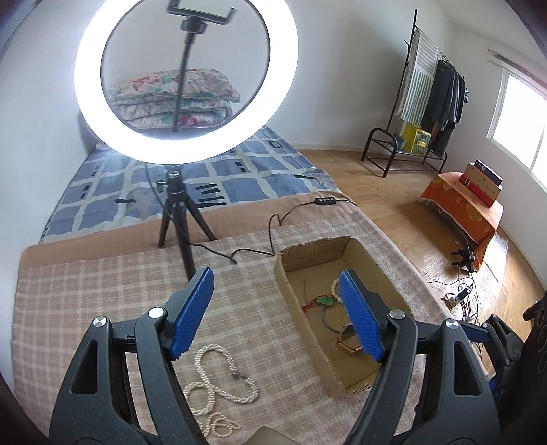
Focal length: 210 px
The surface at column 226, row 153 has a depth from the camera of eighty centimetres.
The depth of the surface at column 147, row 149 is twenty-one centimetres.
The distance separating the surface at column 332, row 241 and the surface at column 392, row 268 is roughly eighteen centimetres.
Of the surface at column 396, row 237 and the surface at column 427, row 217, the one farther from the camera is the surface at column 427, row 217.
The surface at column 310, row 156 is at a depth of one hundred seventy-two centimetres.
